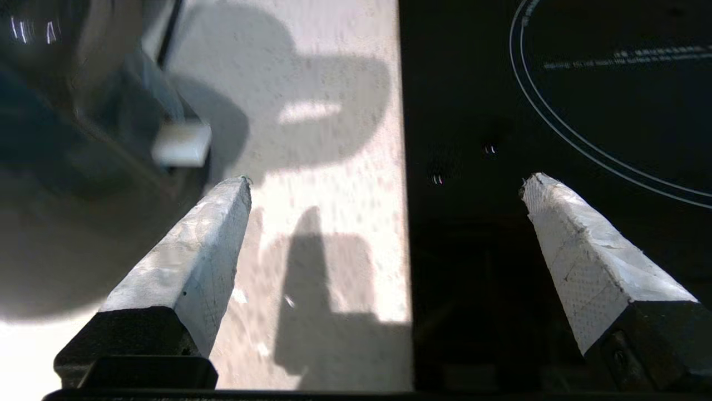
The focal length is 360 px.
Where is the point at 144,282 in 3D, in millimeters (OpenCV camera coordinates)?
(-46, 17, 77)

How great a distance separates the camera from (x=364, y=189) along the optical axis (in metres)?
0.173

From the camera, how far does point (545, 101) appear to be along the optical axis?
18.3 cm

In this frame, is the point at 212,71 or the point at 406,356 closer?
the point at 406,356

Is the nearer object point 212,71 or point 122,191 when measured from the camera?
point 122,191

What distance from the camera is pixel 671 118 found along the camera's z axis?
17.2 cm

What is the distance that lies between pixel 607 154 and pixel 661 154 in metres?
0.024

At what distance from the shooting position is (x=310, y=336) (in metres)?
0.145

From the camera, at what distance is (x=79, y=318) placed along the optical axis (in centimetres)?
15.9

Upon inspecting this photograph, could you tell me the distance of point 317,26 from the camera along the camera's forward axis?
0.757 feet

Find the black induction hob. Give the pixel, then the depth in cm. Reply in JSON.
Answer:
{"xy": [555, 111], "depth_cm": 18.0}

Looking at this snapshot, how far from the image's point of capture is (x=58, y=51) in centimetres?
9.0

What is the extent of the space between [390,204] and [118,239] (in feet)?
0.392

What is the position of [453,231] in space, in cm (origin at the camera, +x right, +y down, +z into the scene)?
(4.2, 1.2, 15.6)

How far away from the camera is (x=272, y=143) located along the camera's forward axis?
0.627 ft

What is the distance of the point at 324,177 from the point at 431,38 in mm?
109

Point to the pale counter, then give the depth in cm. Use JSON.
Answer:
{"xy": [334, 223], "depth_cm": 16.7}

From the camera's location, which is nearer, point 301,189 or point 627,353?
point 627,353

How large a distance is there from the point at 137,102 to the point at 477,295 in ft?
0.491
